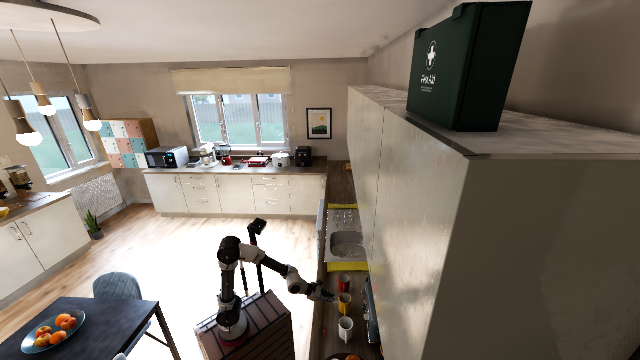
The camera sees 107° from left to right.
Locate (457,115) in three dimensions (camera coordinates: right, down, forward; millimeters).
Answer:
(231, -108, 397)

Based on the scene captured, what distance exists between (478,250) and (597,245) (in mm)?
141

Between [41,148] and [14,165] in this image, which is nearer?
[14,165]

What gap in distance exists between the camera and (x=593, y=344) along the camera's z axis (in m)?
0.366

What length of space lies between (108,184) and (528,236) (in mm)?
5625

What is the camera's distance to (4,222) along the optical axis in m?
2.515

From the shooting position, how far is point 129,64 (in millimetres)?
3783

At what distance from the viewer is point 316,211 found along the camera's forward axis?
395.5 centimetres

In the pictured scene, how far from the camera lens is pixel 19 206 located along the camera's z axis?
9.122ft

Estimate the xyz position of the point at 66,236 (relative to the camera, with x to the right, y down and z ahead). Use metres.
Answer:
(-3.347, 0.746, 3.123)

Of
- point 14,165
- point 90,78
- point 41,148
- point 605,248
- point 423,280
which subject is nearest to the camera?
point 605,248

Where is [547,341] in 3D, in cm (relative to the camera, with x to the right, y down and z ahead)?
(35.5, 25.2, 37.0)

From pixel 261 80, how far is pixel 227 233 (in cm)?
249.3

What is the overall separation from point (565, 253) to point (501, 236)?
8.9cm

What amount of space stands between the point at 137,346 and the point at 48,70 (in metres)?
4.006

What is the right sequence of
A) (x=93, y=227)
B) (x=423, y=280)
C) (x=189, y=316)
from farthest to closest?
1. (x=93, y=227)
2. (x=189, y=316)
3. (x=423, y=280)

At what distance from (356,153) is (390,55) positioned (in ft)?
3.377

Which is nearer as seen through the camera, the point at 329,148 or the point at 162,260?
the point at 162,260

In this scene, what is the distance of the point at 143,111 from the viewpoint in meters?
4.069

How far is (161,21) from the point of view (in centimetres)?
122.1

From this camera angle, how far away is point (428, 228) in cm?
38.7

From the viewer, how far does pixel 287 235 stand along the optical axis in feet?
12.187
